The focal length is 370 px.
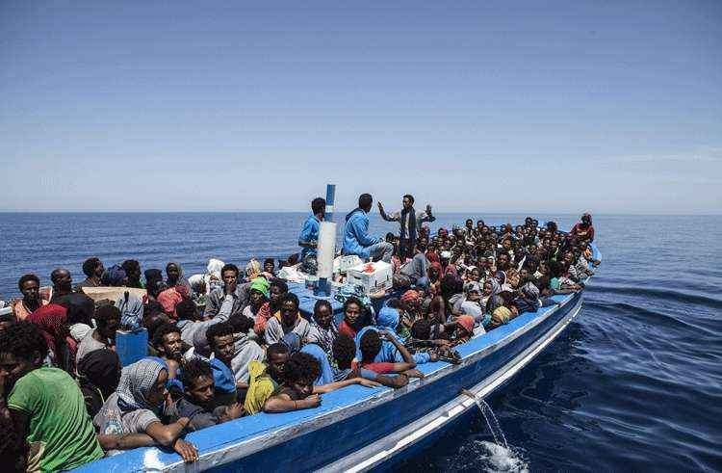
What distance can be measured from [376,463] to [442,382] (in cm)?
133

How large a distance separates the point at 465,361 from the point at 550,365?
515cm

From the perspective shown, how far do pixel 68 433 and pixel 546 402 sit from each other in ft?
25.2

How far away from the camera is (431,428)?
501 centimetres

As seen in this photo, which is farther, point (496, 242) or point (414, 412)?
point (496, 242)

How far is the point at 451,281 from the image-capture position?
19.5 ft

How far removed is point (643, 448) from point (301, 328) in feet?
19.2

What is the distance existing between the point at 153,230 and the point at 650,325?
7645 centimetres

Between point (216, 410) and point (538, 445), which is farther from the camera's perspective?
point (538, 445)

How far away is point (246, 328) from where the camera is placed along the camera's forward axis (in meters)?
4.19

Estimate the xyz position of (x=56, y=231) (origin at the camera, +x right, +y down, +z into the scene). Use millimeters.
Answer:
(-54307, -858, 66000)

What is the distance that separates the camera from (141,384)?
2.78m

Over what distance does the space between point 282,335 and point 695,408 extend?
324 inches

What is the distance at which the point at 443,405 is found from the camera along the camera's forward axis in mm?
5320

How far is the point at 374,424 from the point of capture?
407 cm

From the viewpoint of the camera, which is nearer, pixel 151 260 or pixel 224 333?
pixel 224 333

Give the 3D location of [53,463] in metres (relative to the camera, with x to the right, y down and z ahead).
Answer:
(-1.86, 1.38, 2.24)

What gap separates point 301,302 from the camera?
552cm

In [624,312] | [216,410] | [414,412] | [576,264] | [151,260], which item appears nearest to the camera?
[216,410]

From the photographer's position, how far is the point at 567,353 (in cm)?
980

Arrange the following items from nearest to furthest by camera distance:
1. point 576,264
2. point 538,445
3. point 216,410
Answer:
point 216,410 → point 538,445 → point 576,264

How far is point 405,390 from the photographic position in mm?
4129

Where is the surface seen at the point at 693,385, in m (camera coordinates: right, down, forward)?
(7.23, 3.24, 8.05)
